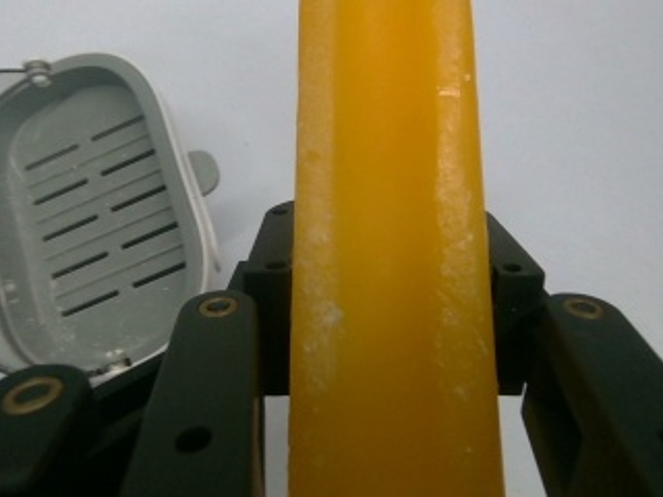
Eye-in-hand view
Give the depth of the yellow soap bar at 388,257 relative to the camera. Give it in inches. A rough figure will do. It's roughly 3in from the lens.
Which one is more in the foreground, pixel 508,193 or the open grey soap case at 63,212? Looks like the open grey soap case at 63,212.
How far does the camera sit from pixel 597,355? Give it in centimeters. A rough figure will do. 6cm from the camera.
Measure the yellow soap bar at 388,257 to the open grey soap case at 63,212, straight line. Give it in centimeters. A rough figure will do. roughly 16cm
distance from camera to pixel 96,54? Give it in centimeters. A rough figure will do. Somewhere near 18cm.
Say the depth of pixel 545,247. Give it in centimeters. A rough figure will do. Estimated at 24cm.
